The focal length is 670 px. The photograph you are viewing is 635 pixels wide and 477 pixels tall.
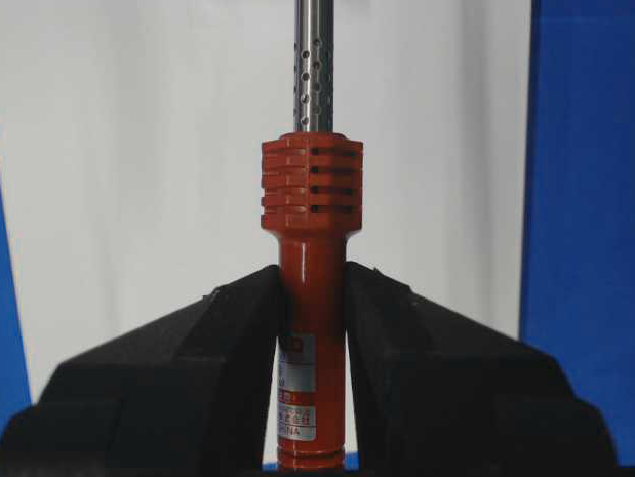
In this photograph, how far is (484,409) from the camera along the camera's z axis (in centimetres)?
7.6

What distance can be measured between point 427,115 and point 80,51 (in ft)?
0.484

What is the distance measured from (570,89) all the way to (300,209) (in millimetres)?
206

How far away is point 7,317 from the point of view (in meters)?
0.290

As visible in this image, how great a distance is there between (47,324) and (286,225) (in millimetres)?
181

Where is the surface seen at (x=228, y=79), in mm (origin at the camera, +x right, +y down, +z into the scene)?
(-37, -66, 278)

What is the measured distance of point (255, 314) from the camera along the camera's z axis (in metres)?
0.112

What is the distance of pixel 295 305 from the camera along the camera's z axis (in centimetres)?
15.4

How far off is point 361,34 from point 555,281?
0.151 metres

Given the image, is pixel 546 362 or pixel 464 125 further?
pixel 464 125

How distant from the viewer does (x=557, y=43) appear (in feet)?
0.988

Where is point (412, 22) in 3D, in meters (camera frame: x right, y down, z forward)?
(0.041, -0.092, 0.286)

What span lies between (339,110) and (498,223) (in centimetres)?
9.2

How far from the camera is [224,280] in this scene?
296 millimetres

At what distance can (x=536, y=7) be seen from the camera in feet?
0.974

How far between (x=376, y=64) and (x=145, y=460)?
24.4 centimetres

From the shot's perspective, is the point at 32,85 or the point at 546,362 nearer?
the point at 546,362

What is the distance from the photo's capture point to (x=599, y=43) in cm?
30.5

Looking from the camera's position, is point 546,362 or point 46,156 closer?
point 546,362

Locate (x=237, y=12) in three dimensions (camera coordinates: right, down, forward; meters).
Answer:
(-0.033, -0.092, 0.273)

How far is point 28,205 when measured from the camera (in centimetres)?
27.7
